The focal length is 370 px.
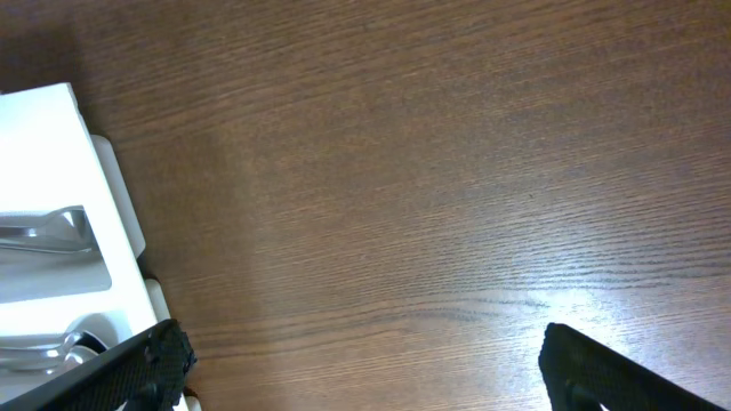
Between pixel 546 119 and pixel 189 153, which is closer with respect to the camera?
pixel 546 119

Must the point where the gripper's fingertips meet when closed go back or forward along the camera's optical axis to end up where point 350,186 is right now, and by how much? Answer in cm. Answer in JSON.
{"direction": "forward", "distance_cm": 14.5}

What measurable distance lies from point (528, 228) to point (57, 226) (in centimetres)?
32.2

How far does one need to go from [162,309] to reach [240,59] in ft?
0.601

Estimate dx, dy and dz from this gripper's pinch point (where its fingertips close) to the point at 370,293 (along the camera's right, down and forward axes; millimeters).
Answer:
(6, 28, 165)

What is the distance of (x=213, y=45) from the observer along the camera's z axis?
22.3 cm

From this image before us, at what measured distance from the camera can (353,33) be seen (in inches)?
8.48

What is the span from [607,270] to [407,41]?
19.5 cm

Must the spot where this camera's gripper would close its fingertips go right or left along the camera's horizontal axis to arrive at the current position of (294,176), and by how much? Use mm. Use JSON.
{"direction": "left", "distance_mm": 44}

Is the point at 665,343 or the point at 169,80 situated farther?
the point at 665,343

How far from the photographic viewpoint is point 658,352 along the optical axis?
255 mm

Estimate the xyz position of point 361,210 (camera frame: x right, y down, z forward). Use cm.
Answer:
(0.0, 0.4, 24.4)

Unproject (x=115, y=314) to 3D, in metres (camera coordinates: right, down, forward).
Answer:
(-0.184, 0.083, 0.275)

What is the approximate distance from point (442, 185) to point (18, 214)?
0.974 ft

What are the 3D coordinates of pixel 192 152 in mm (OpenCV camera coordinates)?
(-111, -34, 242)

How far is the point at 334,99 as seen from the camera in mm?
226

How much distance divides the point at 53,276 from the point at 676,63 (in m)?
0.424

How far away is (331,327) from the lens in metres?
0.269

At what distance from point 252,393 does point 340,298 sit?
112 mm

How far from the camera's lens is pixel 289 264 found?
0.847 feet

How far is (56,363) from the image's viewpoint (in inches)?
11.25

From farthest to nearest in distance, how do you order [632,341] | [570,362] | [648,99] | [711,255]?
[632,341] → [711,255] → [648,99] → [570,362]

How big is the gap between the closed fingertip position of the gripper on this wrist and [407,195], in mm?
152

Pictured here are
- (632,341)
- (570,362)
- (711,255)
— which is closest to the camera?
(570,362)

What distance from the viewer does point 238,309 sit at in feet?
0.889

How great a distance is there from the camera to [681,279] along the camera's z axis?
0.788 feet

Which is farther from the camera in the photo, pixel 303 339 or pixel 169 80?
pixel 303 339
